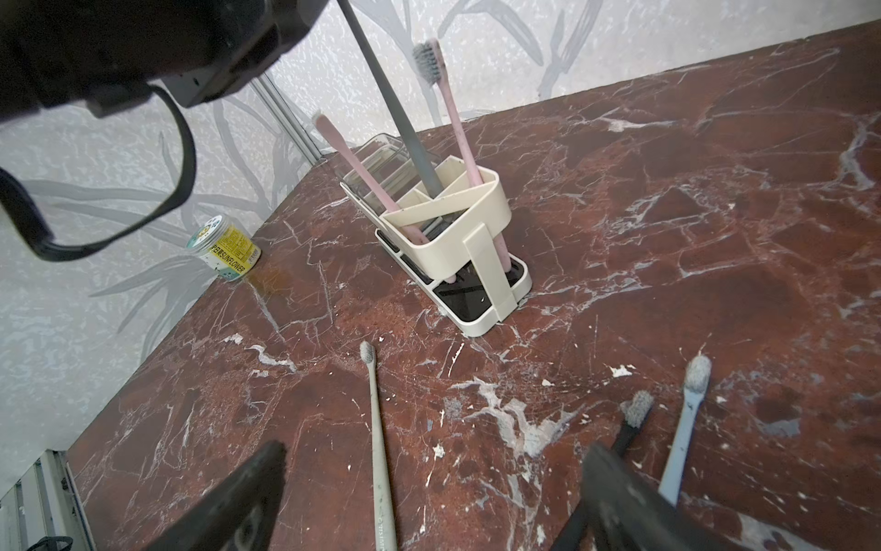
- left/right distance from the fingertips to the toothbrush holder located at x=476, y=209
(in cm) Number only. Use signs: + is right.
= +3.0
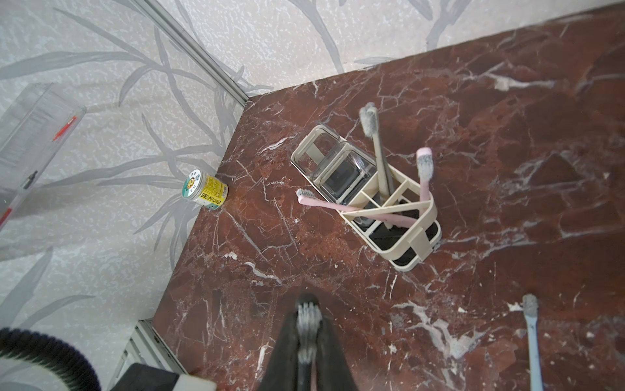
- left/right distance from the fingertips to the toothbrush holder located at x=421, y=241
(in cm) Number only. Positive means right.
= +13.1
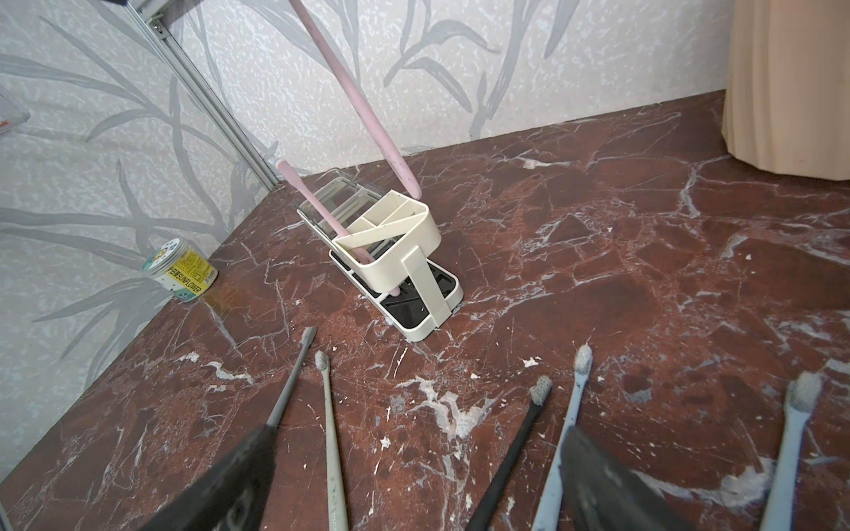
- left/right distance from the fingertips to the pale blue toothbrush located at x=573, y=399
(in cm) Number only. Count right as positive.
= +11.9
